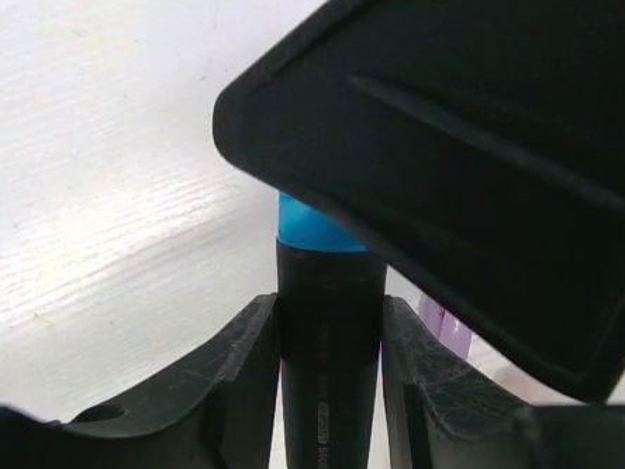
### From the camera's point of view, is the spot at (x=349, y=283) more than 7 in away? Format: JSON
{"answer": false}

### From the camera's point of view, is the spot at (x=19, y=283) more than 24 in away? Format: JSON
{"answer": false}

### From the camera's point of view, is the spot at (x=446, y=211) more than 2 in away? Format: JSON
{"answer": true}

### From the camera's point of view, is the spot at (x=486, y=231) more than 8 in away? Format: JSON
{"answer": false}

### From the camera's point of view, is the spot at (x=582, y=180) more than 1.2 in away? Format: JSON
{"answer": true}

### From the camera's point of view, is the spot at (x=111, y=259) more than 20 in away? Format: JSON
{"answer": false}

